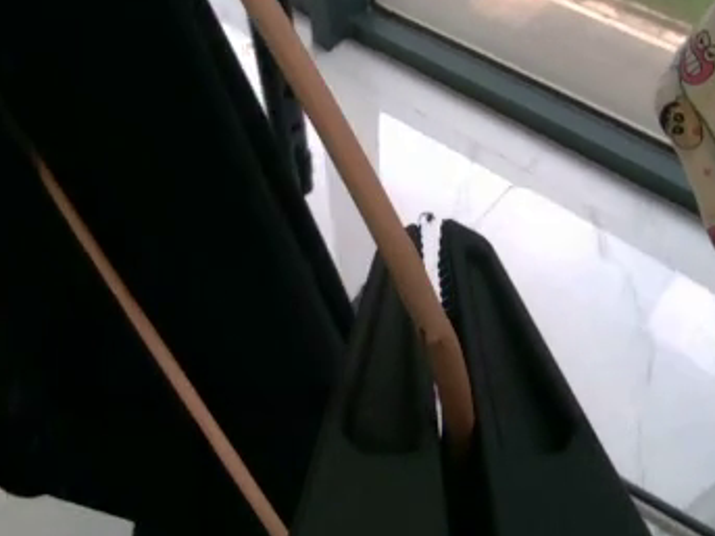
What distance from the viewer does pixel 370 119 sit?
1.442 meters

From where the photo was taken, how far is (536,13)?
1.260 meters

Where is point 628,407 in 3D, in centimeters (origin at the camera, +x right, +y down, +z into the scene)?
(43.8, 22.4, 107.4)

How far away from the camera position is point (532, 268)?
1.224 metres

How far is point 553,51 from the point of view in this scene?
129.0 cm

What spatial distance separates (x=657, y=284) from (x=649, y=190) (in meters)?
0.209

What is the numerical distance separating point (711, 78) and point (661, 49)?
664 mm

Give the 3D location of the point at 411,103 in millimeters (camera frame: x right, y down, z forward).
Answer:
(119, -363, 1460)

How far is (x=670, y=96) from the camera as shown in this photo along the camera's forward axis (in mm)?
598

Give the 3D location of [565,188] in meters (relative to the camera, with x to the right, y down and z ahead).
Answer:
(0.411, -0.159, 1.311)

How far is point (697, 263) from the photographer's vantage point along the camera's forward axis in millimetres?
1202

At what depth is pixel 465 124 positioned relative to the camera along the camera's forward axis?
142.0 centimetres

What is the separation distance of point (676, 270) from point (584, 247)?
0.543 ft

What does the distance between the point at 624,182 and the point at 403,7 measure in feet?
2.006

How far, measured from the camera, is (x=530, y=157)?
135.9cm

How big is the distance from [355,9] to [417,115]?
27.4 cm

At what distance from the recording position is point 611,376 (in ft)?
3.618

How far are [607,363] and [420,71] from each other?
2.501ft
